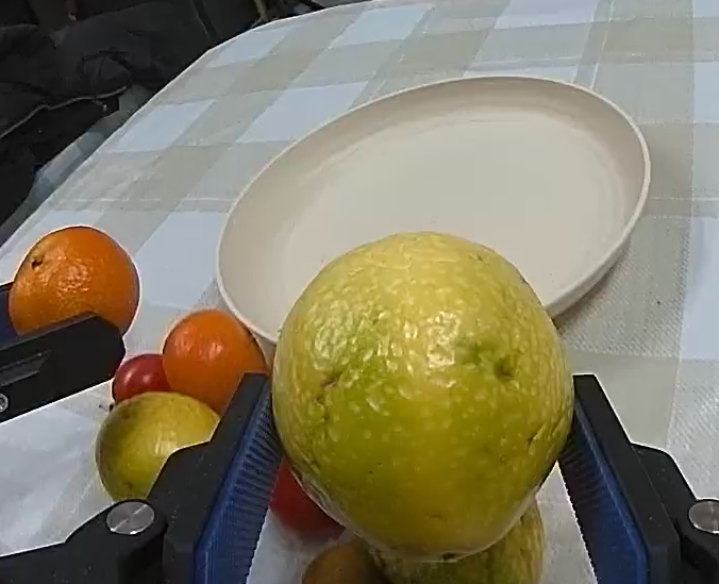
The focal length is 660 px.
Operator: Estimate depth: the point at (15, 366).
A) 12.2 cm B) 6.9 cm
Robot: A) 12.2 cm
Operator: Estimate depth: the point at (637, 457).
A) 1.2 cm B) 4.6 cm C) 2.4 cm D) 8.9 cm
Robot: D) 8.9 cm
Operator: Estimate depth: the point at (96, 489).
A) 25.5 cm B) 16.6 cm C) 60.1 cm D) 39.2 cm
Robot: A) 25.5 cm
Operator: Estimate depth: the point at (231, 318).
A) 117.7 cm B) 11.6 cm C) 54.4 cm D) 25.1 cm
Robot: D) 25.1 cm
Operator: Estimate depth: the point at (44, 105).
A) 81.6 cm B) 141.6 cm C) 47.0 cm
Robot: A) 81.6 cm
